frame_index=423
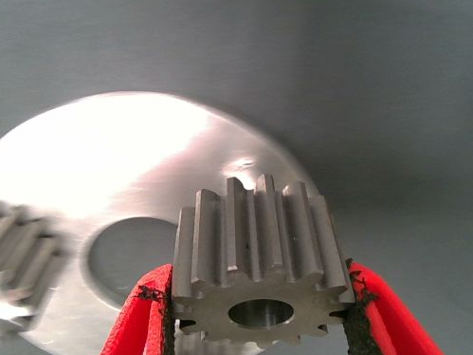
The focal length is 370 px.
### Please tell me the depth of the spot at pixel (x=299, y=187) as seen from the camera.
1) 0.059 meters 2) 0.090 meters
2)

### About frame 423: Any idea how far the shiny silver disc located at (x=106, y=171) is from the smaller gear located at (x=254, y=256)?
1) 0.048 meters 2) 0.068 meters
2)

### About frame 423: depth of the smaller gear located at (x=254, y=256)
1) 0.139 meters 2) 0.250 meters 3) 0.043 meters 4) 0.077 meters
4)

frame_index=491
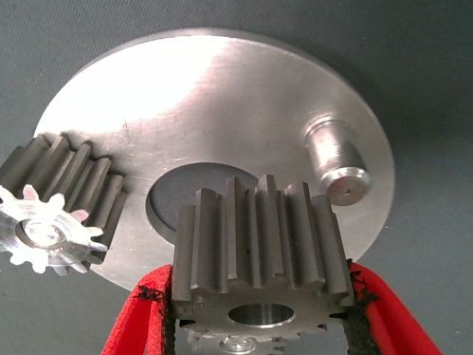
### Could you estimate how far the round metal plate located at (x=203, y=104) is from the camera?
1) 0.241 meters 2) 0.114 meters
2)

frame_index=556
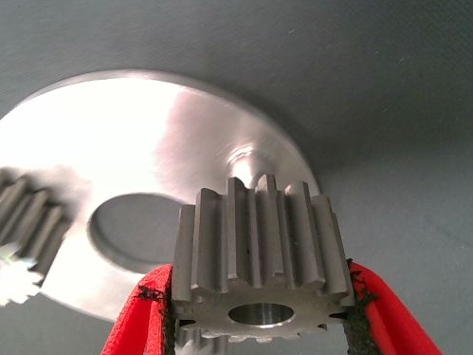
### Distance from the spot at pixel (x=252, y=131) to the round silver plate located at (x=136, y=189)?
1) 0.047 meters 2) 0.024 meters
1)

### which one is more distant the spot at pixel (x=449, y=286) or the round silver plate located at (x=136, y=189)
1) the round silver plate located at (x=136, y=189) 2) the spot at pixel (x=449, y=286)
2)

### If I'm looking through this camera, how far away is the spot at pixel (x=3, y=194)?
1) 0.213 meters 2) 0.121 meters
2)

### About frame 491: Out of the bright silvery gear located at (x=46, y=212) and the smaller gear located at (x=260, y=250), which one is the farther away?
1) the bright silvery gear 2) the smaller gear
1)

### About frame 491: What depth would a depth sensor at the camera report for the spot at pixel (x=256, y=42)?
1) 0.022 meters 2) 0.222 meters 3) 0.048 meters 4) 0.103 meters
4)

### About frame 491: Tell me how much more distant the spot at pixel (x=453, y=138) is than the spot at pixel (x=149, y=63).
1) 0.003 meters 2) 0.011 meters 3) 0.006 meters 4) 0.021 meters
4)

